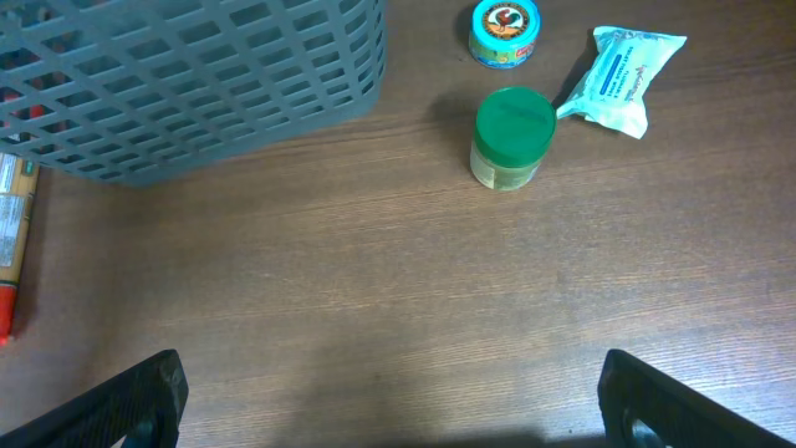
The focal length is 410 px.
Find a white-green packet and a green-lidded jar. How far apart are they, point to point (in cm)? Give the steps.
White-green packet: pixel (637, 51), depth ≈ 39.9 cm
Green-lidded jar: pixel (515, 120), depth ≈ 33.9 cm
Difference across the image ≈ 16.4 cm
Depth difference = 39.9 - 33.9 = 6.0 cm
Total distance = sqrt(difference across the image^2 + depth difference^2) = sqrt(16.4^2 + 6.0^2) = 17.5 cm
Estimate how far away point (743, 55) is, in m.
0.42
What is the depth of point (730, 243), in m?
0.37
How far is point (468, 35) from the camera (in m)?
0.47
